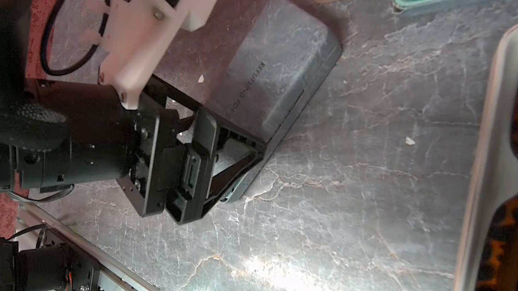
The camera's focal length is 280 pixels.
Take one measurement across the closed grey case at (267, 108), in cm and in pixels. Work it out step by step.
Actual size: about 7.0 cm
Edge pixels: (224, 78), (291, 125)
Apparent size = sqrt((291 - 224)^2 + (125 - 78)^2) = 82 px
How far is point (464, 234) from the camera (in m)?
0.166
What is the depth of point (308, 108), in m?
0.237
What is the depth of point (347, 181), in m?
0.212
